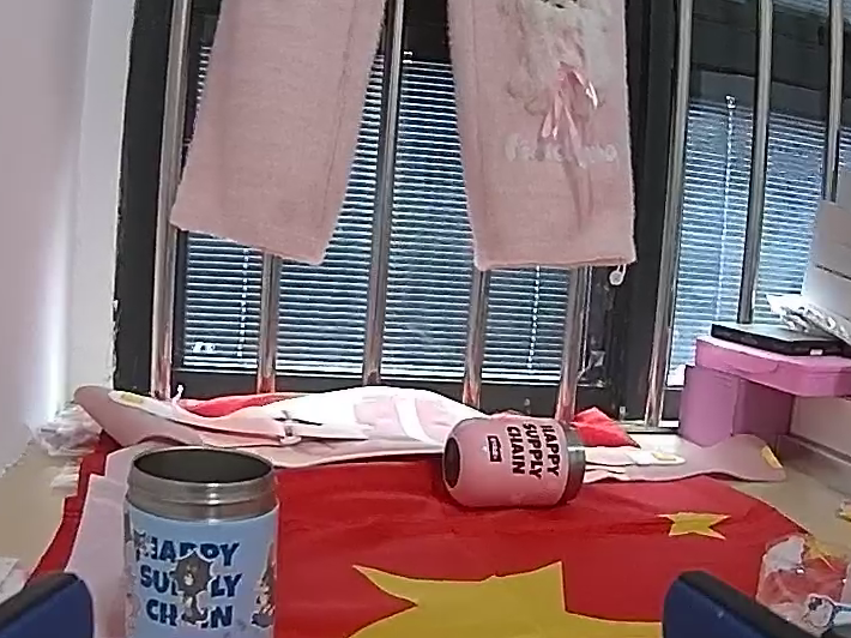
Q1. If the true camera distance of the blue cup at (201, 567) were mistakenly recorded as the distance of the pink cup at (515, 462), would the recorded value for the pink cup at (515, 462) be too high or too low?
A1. Too low

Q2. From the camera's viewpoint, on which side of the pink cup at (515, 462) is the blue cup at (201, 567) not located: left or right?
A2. Right

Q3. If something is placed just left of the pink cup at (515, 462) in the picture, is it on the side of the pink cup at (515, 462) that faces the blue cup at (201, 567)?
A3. Yes

